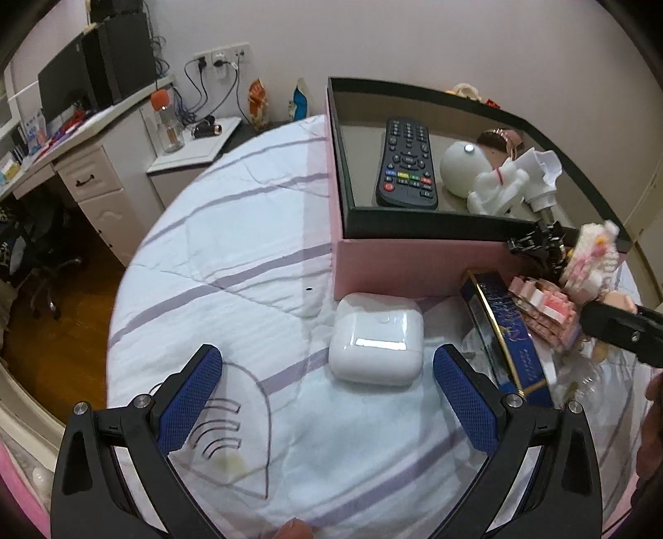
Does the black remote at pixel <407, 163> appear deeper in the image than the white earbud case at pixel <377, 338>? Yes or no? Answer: yes
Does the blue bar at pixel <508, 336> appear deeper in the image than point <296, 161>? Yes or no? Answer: no
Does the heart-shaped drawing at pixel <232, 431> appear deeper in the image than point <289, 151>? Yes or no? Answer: no
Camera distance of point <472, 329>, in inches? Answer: 4.6 inches
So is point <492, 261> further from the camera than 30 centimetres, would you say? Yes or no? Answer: no
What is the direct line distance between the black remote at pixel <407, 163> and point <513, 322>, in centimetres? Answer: 14.3 centimetres
